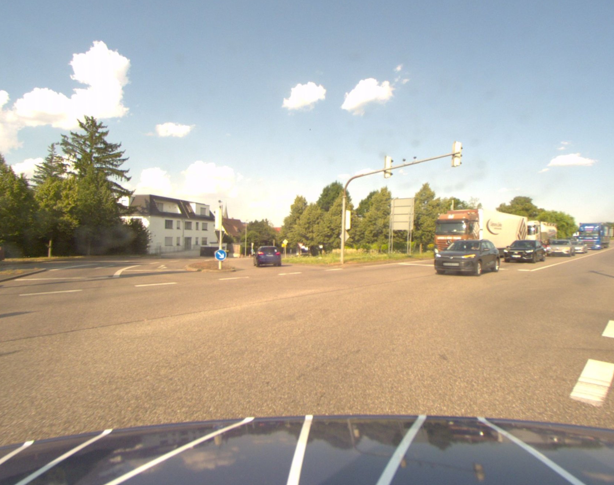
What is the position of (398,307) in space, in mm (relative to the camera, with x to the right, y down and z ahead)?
(2368, 1663, 8502)

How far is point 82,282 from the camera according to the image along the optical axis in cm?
1380

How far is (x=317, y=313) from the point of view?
798cm

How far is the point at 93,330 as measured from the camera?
21.0ft

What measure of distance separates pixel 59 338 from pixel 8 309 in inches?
152

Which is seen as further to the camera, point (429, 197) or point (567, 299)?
point (429, 197)

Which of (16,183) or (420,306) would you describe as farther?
(16,183)

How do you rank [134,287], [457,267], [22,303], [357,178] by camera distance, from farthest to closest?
[357,178] → [457,267] → [134,287] → [22,303]

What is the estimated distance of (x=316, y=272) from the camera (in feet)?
57.8

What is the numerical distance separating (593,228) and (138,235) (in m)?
64.3

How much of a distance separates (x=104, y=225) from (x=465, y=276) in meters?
36.7

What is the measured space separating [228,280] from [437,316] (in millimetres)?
9247

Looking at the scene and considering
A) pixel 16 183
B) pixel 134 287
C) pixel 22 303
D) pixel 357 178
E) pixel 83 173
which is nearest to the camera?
pixel 22 303

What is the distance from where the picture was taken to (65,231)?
111ft

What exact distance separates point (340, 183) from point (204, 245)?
1176 inches

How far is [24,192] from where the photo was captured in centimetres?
2634

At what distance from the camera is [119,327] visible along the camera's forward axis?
6.54 meters

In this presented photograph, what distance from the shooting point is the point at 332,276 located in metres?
16.1

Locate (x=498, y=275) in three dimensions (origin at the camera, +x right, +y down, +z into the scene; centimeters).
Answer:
(922, 159, 1590)

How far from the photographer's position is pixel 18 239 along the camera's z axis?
31861mm

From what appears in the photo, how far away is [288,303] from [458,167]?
11.5 metres

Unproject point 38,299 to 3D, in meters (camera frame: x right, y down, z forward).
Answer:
(-7.63, 1.61, 9.60)
